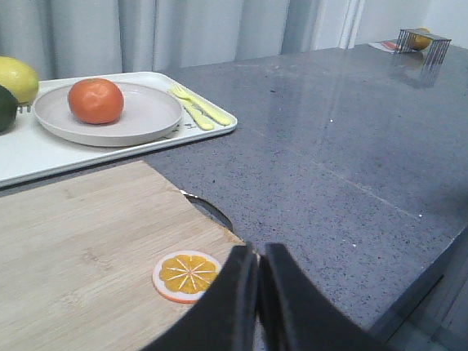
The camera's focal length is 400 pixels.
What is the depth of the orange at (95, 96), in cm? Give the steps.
Physical size: about 6.0 cm
Edge pixels: (95, 78), (95, 123)
Apparent size = 123 - 78 = 45 px
Depth = focal length * physical size / apparent size = 400 * 6.0 / 45 = 53.3 cm
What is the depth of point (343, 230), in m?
0.45
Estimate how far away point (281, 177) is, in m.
0.53
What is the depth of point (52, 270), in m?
0.32
